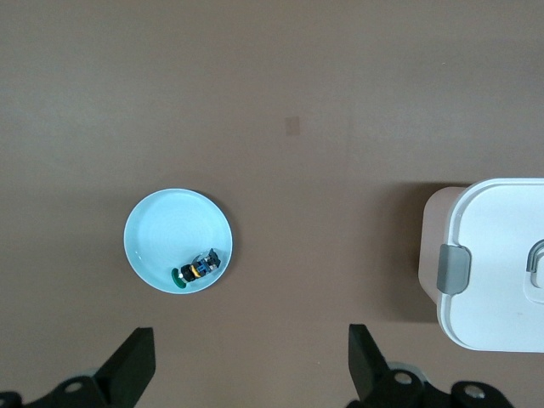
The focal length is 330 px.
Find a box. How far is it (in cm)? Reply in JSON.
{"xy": [493, 264], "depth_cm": 42.6}
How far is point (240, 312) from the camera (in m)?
0.593
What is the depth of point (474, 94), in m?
0.532
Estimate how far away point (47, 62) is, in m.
0.524
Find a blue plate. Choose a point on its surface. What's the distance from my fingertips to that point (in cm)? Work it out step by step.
Where the fingertips would meet: at (254, 332), depth ≈ 16.4 cm
Blue plate: at (162, 234), depth ≈ 56.3 cm
Forward = object depth − fingertip depth = 56.3 − 16.4 = 39.9 cm
Right of the fingertips ≈ -18.1 cm
Down from the fingertips ≈ -1.7 cm
Total distance = √(forward² + right² + down²) = √(39.9² + (-18.1)² + (-1.7)²) = 43.8 cm
